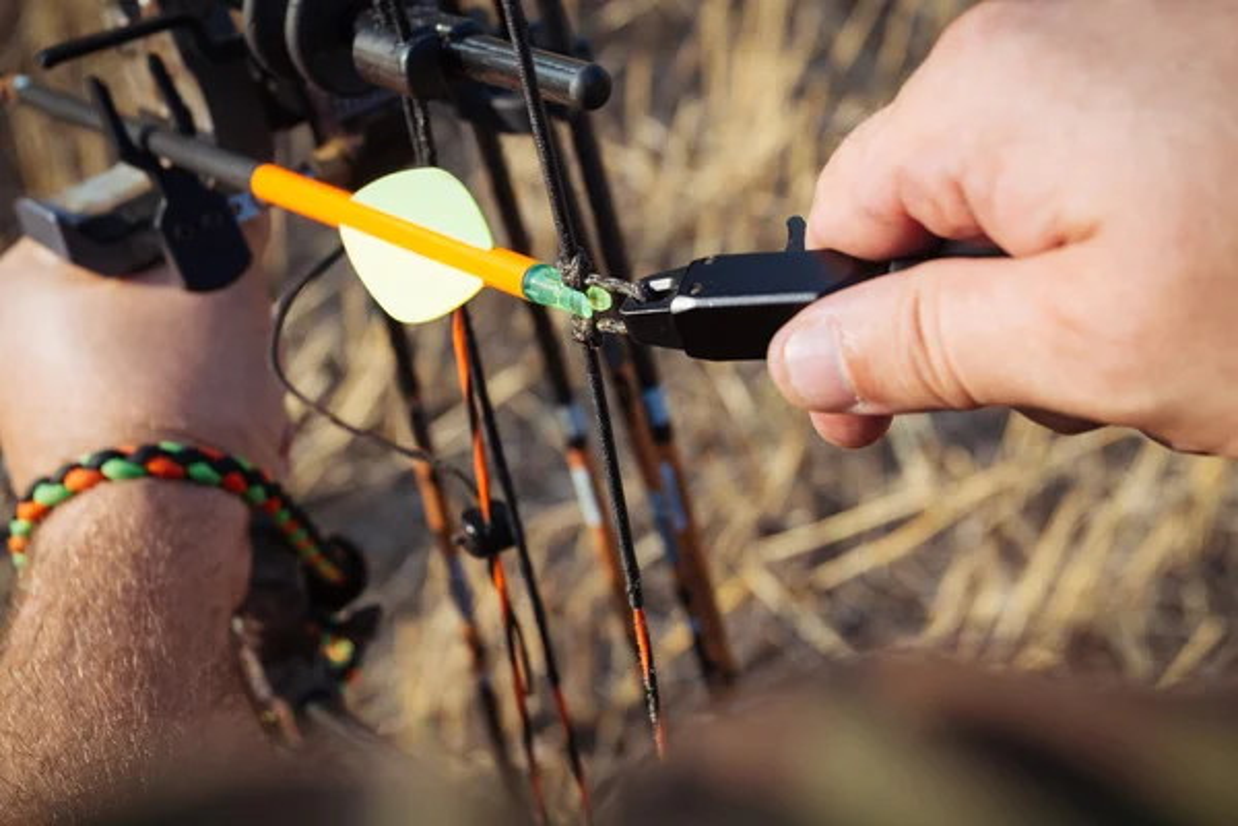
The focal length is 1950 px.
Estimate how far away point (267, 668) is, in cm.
57.3
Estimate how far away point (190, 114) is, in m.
0.528
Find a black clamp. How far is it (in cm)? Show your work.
Pixel: (752, 296)
Opposite edges: (624, 329), (999, 250)
Apparent size = √((999 - 624)² + (329 - 250)²) = 383 px
True size ≈ 8.0 cm
Depth = focal length × true size / apparent size = 1950 × 8.0 / 383 = 40.7 cm
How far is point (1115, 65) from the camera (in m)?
0.376
